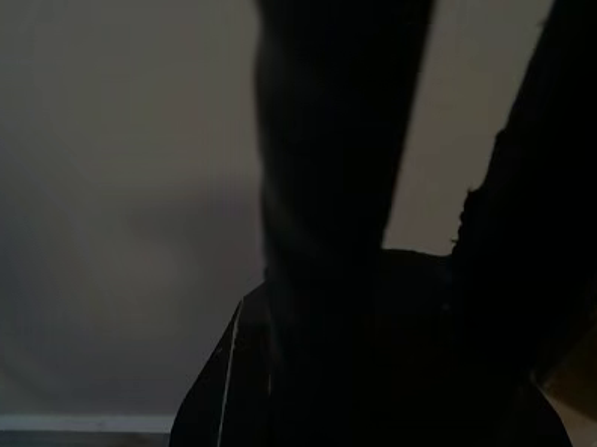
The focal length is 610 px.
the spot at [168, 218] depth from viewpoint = 339 millimeters
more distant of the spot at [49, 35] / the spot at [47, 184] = the spot at [47, 184]
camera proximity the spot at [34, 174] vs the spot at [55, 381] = the spot at [34, 174]
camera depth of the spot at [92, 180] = 314 millimeters
